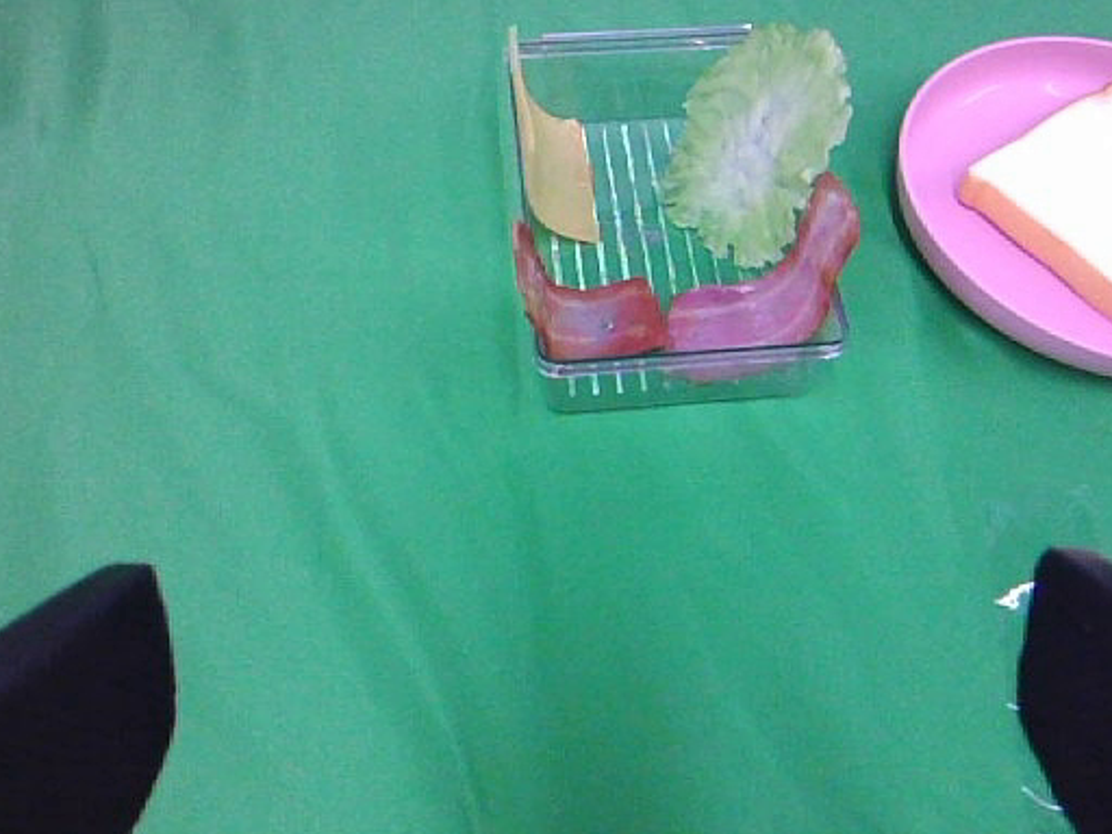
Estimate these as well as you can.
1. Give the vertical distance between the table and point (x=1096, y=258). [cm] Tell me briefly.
It's 2.8 cm up.
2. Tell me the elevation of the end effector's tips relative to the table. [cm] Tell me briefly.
I'd estimate 30.4 cm.
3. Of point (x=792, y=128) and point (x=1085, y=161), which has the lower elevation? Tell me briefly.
Point (x=1085, y=161) is lower.
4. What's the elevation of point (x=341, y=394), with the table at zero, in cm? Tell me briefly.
Its height is 0.0 cm.
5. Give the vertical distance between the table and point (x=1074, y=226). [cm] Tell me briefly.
Its height is 2.9 cm.
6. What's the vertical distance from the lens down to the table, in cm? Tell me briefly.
It's 42.4 cm up.
